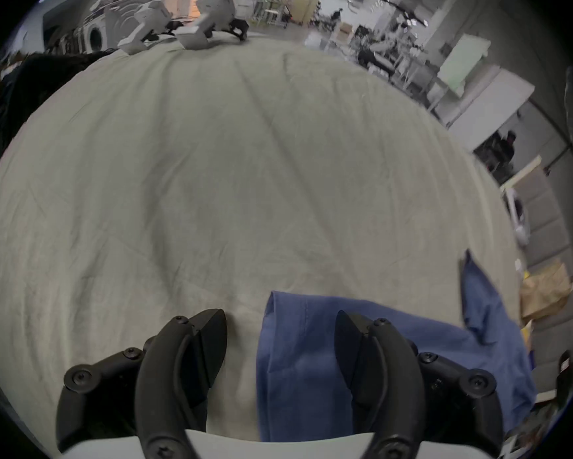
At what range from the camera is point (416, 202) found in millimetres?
213

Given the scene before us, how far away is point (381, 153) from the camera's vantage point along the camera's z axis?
0.777 ft

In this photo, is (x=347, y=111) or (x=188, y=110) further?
(x=347, y=111)

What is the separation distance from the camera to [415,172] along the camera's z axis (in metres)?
0.250

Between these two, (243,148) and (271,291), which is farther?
(243,148)

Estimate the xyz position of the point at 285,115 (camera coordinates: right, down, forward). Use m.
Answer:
(-0.001, -0.145, 0.211)

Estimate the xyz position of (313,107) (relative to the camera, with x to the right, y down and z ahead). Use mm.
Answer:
(42, -181, 240)

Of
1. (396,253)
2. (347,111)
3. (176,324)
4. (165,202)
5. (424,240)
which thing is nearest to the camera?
(176,324)

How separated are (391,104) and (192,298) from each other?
23.90 inches

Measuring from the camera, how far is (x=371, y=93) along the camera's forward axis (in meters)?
0.376

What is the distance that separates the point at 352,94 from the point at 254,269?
0.410 m

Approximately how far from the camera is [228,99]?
20.0 centimetres

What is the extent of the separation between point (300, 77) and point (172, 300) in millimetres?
412

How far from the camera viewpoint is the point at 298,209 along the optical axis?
0.154m

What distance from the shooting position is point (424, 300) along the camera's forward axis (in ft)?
0.499

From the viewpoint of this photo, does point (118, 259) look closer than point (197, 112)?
Yes

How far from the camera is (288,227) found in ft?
0.474

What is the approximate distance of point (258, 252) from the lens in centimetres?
12.9

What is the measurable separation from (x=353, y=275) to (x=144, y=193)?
18.3cm

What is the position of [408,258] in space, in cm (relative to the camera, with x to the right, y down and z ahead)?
(12.6, 2.9, 16.7)

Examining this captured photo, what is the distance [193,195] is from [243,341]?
0.114m

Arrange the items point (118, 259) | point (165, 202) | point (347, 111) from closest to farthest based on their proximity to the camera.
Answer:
point (118, 259), point (165, 202), point (347, 111)

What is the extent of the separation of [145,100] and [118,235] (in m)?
0.204
